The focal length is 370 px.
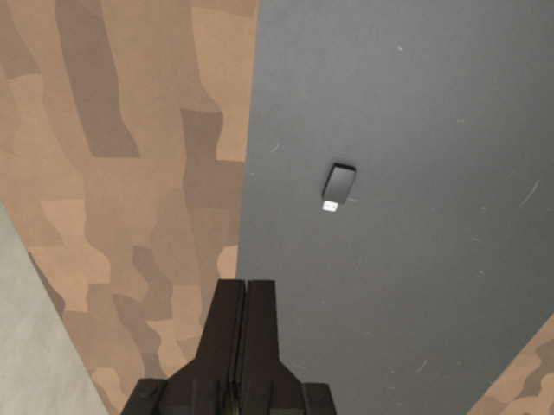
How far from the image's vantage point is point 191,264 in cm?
25.5

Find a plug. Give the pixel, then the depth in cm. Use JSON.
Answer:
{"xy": [338, 185], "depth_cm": 20.7}

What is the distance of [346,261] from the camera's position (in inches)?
9.82

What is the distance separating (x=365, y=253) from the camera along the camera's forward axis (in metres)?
0.245

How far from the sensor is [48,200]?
226 mm

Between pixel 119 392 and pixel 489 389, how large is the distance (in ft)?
1.145

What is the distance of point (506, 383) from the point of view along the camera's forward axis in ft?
1.086

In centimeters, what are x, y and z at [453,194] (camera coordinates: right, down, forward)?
(10.4, -0.8, 21.7)

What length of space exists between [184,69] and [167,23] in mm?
21

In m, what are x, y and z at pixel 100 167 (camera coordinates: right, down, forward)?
(-0.102, -0.023, 0.212)

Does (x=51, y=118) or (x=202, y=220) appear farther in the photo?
(x=202, y=220)

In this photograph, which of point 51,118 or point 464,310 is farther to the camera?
point 464,310

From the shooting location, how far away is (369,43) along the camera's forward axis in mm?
170

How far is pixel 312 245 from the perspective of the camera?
0.242 m

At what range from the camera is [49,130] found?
0.199 meters

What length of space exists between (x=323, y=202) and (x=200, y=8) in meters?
0.121

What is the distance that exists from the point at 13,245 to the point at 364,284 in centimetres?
66.7

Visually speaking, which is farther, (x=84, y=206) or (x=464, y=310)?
(x=464, y=310)
